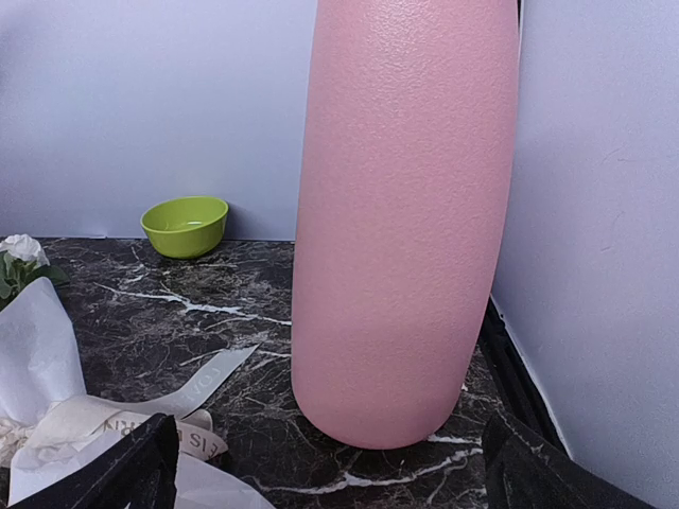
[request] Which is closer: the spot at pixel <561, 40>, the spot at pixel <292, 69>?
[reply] the spot at pixel <561, 40>
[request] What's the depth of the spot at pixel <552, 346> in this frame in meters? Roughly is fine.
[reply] 0.30 meters
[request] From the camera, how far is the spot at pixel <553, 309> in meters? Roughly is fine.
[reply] 0.31 meters
